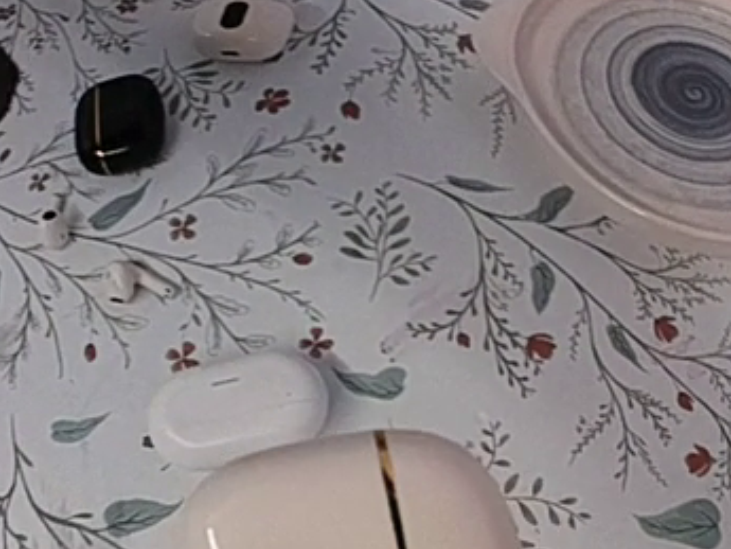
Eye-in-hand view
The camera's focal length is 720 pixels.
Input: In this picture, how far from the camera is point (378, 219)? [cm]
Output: Roughly 30.8 centimetres.
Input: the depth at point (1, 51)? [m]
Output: It's roughly 0.141 metres from the lens.
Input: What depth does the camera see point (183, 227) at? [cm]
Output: Roughly 31.3 centimetres from the viewpoint.
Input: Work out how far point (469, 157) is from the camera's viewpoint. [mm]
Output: Depth: 319 millimetres.
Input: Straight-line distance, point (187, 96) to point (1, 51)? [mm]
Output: Looks like 213 millimetres.
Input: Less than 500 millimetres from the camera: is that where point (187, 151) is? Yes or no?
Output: yes
